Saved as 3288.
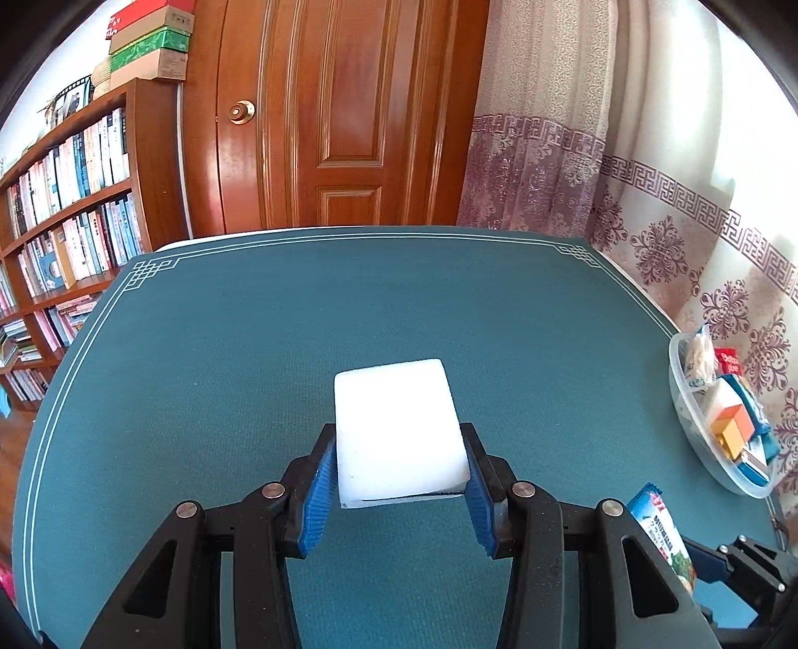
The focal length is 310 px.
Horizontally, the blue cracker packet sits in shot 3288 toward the right.
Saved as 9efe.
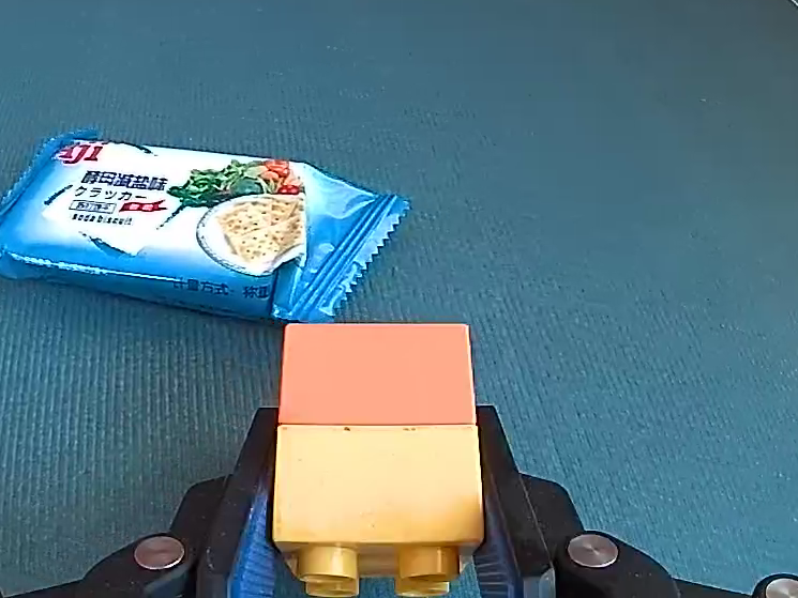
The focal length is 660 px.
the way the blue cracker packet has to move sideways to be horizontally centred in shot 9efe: right.
